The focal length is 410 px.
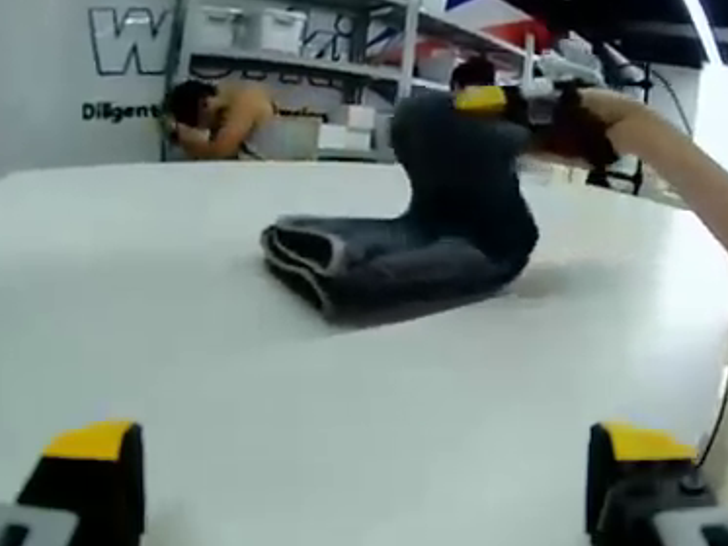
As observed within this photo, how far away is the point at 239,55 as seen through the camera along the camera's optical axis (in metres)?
1.991

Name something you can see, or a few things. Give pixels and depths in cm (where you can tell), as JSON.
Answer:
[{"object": "white lettered wall", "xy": [141, 39], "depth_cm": 196.5}, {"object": "white table", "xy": [161, 338], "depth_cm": 23.7}, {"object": "dark grey towel", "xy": [397, 234]}, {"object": "person", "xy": [215, 121]}]

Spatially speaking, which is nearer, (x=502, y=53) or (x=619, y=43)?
(x=502, y=53)

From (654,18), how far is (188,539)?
250.83 inches

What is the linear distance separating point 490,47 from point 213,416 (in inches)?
163.51

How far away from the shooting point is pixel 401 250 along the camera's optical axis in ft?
1.069

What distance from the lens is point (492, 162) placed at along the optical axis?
0.373 m

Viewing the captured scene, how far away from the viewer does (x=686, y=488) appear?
0.199 feet

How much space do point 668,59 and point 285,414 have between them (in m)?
6.802

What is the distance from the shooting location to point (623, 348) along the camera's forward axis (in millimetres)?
269

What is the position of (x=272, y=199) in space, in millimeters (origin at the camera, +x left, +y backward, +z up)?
(155, -674, 121)

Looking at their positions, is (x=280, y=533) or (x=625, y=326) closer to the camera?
(x=280, y=533)

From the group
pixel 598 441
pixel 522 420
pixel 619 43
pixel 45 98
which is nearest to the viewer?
pixel 598 441

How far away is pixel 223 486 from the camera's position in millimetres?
141

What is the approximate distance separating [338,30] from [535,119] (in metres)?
2.992

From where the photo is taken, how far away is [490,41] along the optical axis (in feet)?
10.730

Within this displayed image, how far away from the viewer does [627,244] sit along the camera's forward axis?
628 millimetres

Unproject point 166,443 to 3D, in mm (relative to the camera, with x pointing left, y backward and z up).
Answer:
(87, -156, -76)
